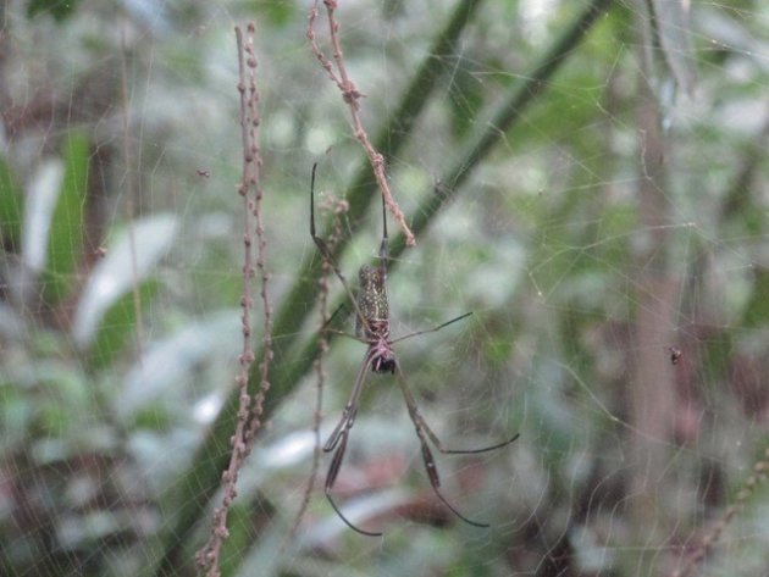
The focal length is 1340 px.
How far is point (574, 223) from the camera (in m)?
0.50
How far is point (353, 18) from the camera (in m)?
0.48
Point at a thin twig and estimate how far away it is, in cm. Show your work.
Position in the image: (244, 360)
Endpoints: (215, 575), (249, 23)
Size in pixels = sqrt((249 - 215)^2 + (575 - 23)^2) = 553 px
Actual size: about 16.9 cm
Depth = focal length * actual size / size in pixels = 1340 * 16.9 / 553 = 41.0 cm
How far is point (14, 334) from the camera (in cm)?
47.9
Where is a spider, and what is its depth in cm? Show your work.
Position in the image: (380, 365)
Endpoints: (314, 167), (460, 519)
Size in pixels = sqrt((460 - 314)^2 + (519 - 167)^2) = 381 px
Actual size: about 13.1 cm
Depth = focal length * actual size / size in pixels = 1340 * 13.1 / 381 = 46.1 cm
